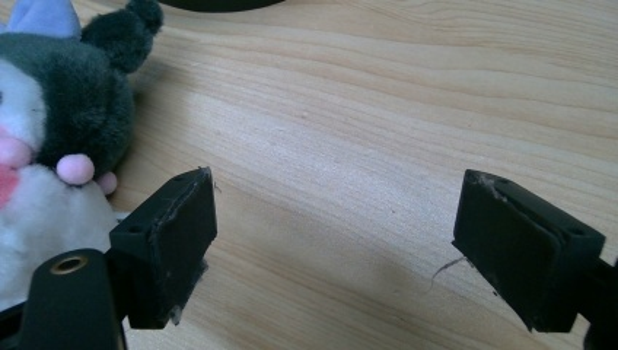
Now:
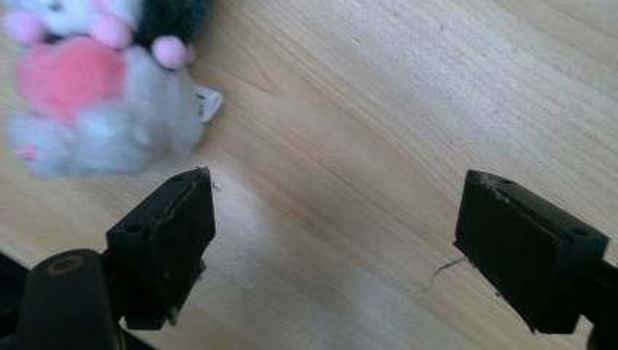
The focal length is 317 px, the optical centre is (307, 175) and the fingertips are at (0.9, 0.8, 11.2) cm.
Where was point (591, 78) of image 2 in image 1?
[491, 128]
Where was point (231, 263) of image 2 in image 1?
out of view
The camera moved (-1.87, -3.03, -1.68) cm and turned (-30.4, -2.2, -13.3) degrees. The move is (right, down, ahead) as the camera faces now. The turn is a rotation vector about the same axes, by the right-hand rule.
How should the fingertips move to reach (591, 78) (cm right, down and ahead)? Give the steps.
In image 1: (491, 128)
Lens distortion: small
With the camera's turn undone = (491, 128) rotated by (30.4, 2.2, 13.3) degrees = (581, -18)
Disparity in y = -18 - 78 = -96 px
Pixels from centre = -18 - 175 = -193 px
Depth = (focal length * move down - pixels from centre * move ahead) / disparity = (317 * (-3.03) - (-193) * (-1.68)) / (-96) = (-960.51 - 324.24) / (-96) = -1284.75 / (-96) = 13.4 cm
Right of the camera = (x - centre x) * depth / focal length = (591 - 307) * 13.4 / 317 = 12.0 cm
Down from the camera = (y - centre y) * depth / focal length = (78 - 175) * 13.4 / 317 = -4.1 cm
From the fingertips = (right, down, depth) - fingertips = (12.0, -4.1, 13.4) - (0.9, 0.8, 11.2) = (11.1, -4.9, 2.2) cm
Would closing now pinch that exact spot? no
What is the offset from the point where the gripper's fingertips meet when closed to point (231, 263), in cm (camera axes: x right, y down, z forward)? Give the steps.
In image 1: out of view, so can't triangulate
Depth by eye: about 14.7 cm
Right of the camera = (x - centre x) * depth / focal length = (231 - 307) * 14.7 / 317 = -3.5 cm
Down from the camera = (y - centre y) * depth / focal length = (263 - 175) * 14.7 / 317 = 4.1 cm
From the fingertips = (right, down, depth) - fingertips = (-3.5, 4.1, 14.7) - (0.9, 0.8, 11.2) = (-4.4, 3.3, 3.5) cm
Would closing now pinch that exact spot? no
